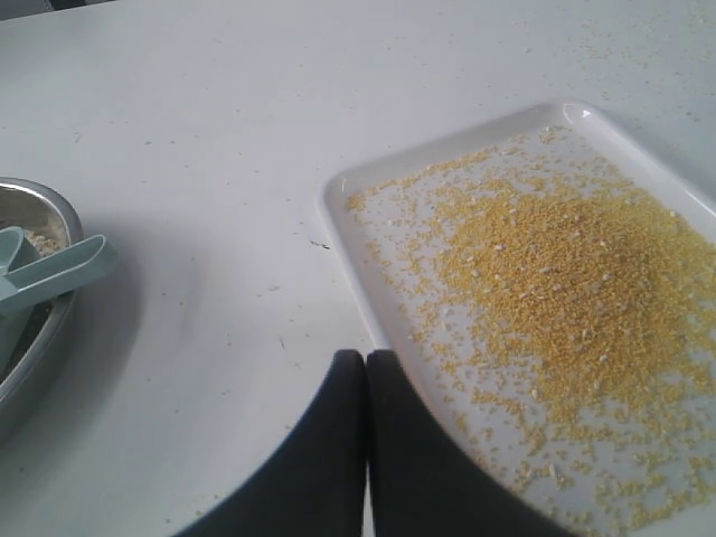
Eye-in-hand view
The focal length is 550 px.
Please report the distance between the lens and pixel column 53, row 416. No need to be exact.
27 centimeters

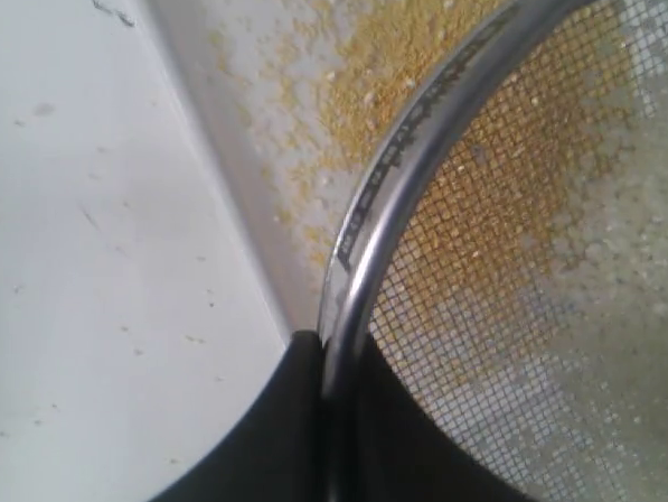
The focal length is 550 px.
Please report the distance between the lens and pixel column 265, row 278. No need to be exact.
21 centimeters

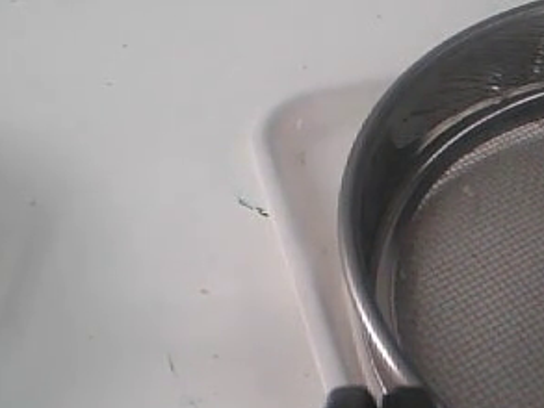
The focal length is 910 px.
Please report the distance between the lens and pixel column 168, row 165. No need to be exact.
35 centimeters

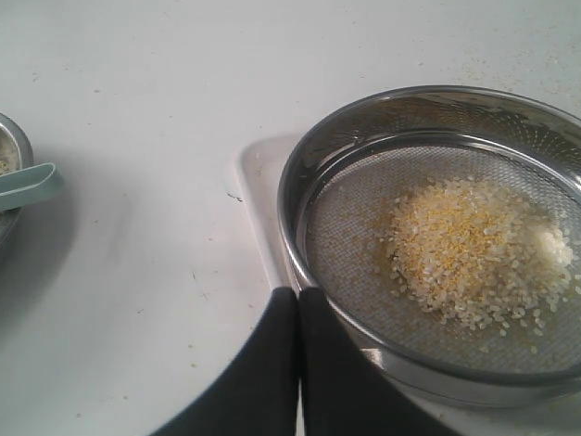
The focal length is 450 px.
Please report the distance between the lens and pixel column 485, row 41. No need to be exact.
49 centimeters

